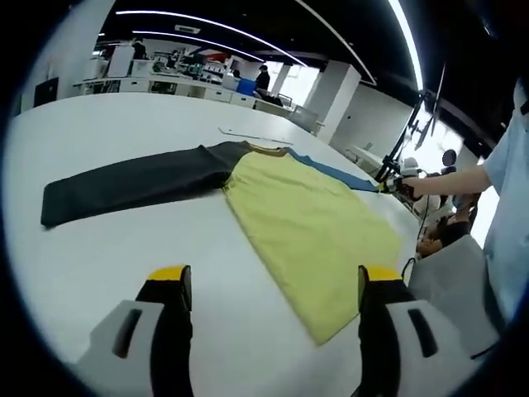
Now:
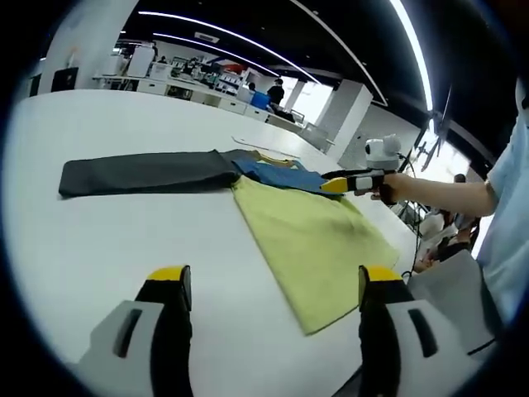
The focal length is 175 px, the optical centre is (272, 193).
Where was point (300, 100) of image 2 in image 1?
[287, 83]
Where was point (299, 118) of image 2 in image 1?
[287, 101]
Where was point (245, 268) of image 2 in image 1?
[244, 279]
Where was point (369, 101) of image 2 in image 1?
[357, 81]
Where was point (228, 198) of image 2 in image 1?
[219, 200]
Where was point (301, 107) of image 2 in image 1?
[288, 91]
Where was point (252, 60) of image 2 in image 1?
[235, 48]
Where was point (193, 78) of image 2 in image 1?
[176, 70]
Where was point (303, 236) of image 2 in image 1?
[302, 234]
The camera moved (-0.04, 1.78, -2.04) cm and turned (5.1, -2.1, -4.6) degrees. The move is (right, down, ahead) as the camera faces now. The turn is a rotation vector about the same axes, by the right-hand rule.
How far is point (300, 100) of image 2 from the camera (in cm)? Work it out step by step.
Same point in image 1: (287, 83)
Lens distortion: too large to triangulate
Depth by eye ≈ 576.9 cm
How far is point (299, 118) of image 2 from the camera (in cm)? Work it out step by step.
Same point in image 1: (287, 101)
Lens distortion: too large to triangulate
Depth by eye ≈ 450.1 cm
